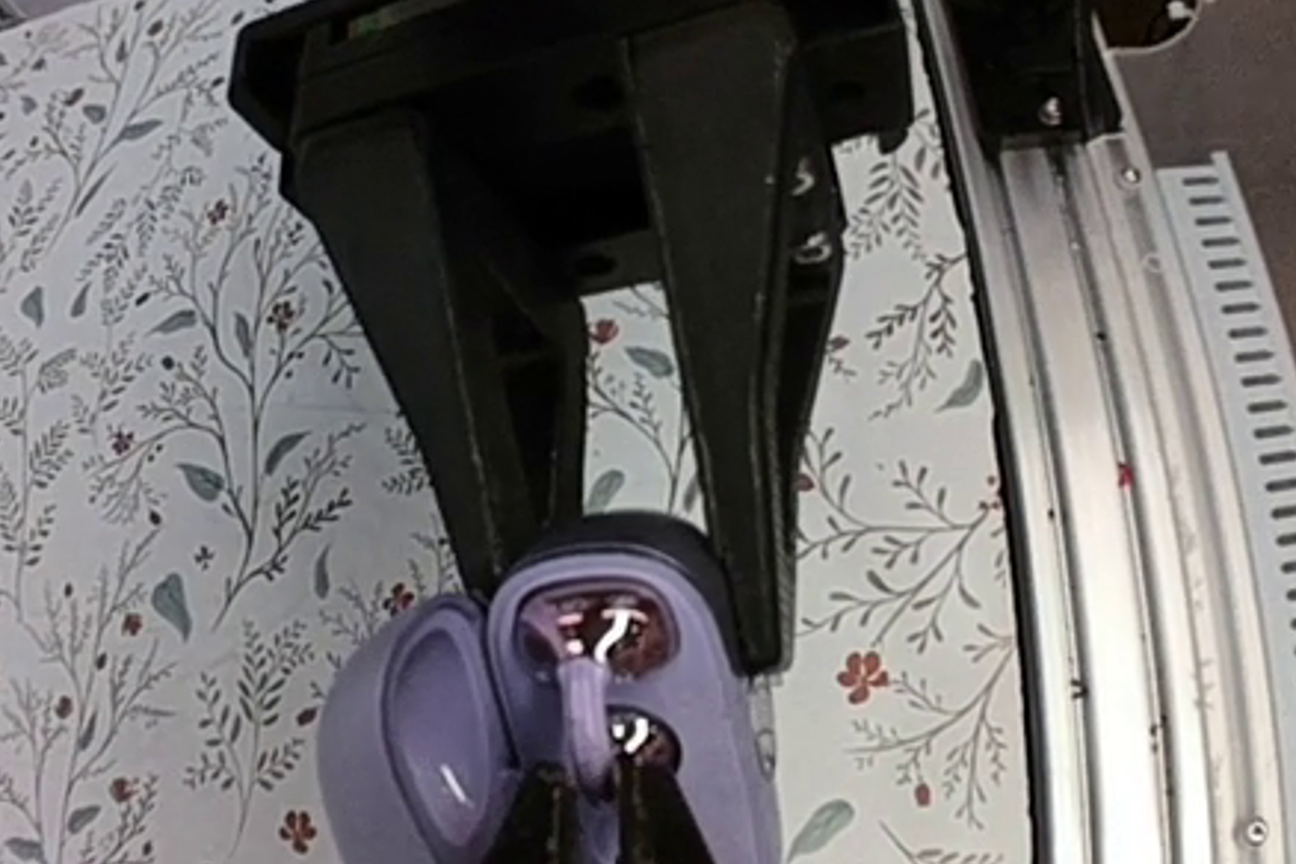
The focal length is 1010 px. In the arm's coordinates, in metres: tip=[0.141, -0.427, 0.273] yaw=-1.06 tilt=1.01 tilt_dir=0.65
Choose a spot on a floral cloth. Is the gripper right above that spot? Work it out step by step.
Floral cloth: pixel (113, 501)
Where the gripper would land: (764, 828)
Gap right in the image ≈ -0.304 m
Gap up in the image ≈ 0.143 m
Image right, in the arm's axes = (cos(yaw), sin(yaw)) = (cos(-1.06), sin(-1.06)) = (0.489, -0.872)
Image up, in the arm's axes = (-sin(yaw), cos(yaw)) = (0.872, 0.489)
Move = gap right × image right + gap up × image up = -0.304 × (0.489, -0.872) + 0.143 × (0.872, 0.489) = (-0.024, 0.335) m
Target = tip + move = (0.141, -0.427) + (-0.024, 0.335) = (0.117, -0.092) m
Length of the move = √((-0.024)² + 0.335²) = 0.336 m
Lined up (within 0.02 m)? 0.336 ≥ 0.02, so no
